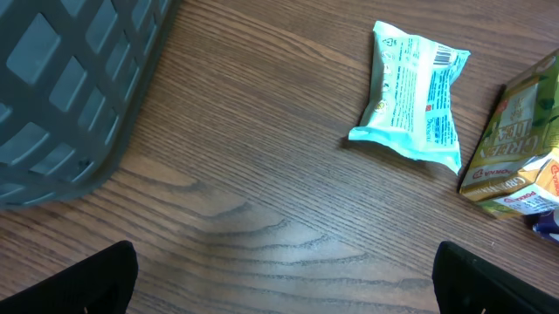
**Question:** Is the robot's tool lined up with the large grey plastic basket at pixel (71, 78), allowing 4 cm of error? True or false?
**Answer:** false

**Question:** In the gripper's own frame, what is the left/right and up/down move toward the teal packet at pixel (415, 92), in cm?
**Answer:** 10.7 cm to the right, 2.1 cm up

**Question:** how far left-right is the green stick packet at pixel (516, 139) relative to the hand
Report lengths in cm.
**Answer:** 17.4 cm to the right

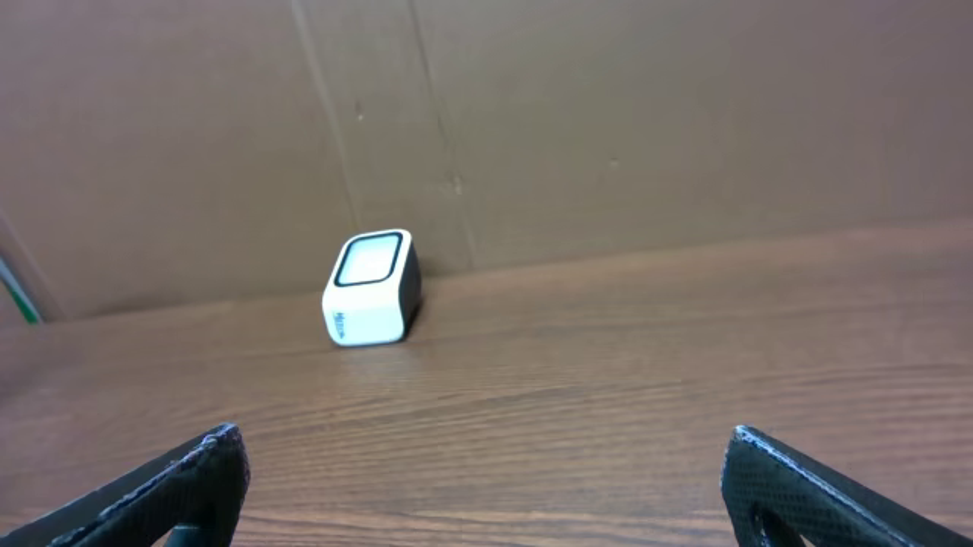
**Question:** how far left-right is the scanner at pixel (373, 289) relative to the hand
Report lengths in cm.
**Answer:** 11.8 cm to the left

